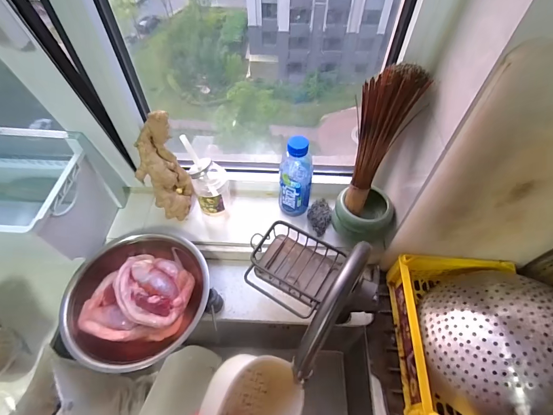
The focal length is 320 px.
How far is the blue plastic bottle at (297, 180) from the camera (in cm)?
67.0
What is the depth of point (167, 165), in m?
0.647
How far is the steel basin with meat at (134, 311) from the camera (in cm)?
61.6
